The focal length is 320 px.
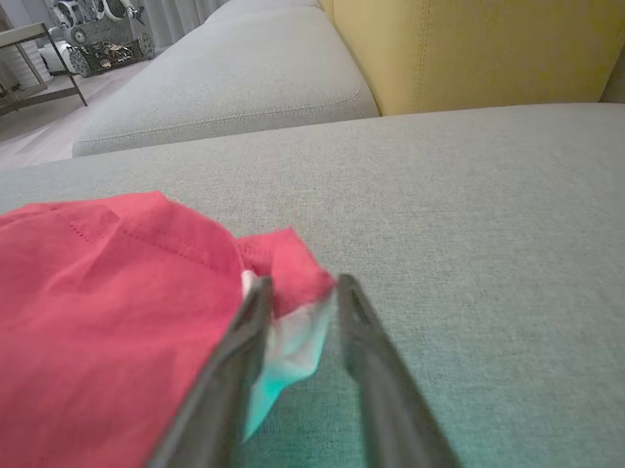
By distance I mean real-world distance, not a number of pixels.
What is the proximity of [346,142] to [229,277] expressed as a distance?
19.5cm

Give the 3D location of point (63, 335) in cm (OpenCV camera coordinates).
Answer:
(-11.1, 4.5, 13.3)

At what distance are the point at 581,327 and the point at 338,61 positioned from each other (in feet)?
2.131

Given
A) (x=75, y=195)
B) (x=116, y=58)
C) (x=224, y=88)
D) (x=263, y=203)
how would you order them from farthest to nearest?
(x=116, y=58)
(x=224, y=88)
(x=75, y=195)
(x=263, y=203)

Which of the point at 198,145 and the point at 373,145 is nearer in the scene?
the point at 373,145

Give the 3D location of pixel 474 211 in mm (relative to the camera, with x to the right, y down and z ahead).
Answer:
(103, -14, 208)

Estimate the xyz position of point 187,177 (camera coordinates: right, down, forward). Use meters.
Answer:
(-0.111, -0.050, 0.284)

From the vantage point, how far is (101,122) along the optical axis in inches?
22.11

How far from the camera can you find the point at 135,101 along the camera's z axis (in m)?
0.587

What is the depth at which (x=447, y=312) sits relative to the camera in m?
0.155

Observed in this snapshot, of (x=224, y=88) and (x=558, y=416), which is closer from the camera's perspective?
(x=558, y=416)

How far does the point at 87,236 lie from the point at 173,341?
0.100 meters

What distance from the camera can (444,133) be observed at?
0.998 ft

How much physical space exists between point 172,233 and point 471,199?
0.190m

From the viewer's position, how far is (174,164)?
313 millimetres

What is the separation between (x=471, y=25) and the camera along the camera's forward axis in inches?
16.48

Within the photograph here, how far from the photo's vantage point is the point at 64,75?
287.2cm

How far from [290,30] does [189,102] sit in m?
0.480

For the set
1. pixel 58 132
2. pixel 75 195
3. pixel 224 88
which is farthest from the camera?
pixel 58 132

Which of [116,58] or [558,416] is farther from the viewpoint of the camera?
[116,58]

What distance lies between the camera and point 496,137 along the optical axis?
290 mm

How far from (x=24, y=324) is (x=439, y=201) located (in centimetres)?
24.1

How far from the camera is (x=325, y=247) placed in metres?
0.194
